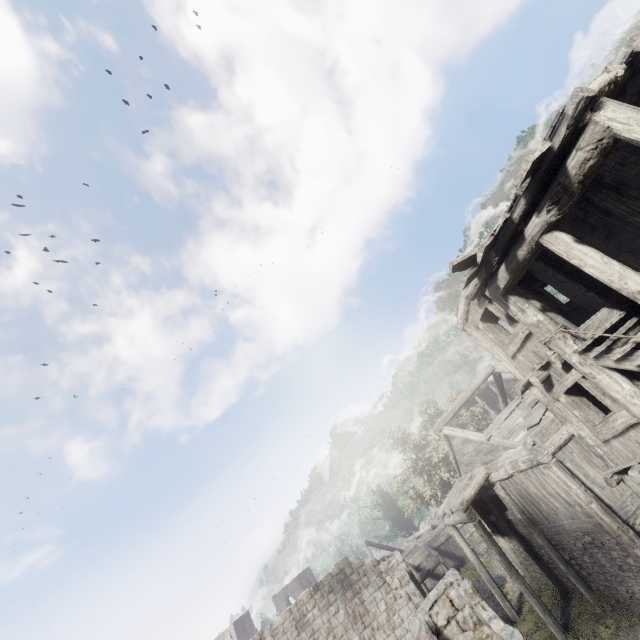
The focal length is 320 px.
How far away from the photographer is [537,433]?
12281 mm

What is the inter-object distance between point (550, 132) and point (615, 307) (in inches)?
206

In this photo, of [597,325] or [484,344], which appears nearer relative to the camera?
[597,325]

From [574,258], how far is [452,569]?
6563 millimetres

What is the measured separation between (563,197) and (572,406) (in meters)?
5.57

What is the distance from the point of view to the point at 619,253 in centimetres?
768

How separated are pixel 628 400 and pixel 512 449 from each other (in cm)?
715

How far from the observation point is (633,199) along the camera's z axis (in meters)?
6.93

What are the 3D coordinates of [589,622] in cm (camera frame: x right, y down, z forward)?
(1030, 1156, 1223)

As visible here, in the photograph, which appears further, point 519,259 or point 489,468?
point 489,468

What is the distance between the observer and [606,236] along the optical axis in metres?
7.71

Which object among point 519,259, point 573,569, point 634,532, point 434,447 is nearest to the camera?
point 519,259

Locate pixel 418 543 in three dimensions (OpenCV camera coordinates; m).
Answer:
(9.82, 22.27, 31.89)

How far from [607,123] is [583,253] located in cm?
229

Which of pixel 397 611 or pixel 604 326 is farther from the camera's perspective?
pixel 397 611

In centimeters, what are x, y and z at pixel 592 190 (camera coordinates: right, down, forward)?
(629, -299, 739)

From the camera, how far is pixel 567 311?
1059 cm

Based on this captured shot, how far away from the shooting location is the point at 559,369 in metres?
8.36

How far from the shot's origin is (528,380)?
9195 millimetres

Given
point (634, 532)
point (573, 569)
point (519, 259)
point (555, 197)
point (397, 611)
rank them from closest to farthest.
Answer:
point (555, 197) < point (519, 259) < point (634, 532) < point (573, 569) < point (397, 611)

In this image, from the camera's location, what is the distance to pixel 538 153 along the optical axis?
17.8 feet

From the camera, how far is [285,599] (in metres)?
55.2

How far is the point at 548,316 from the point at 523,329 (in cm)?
73
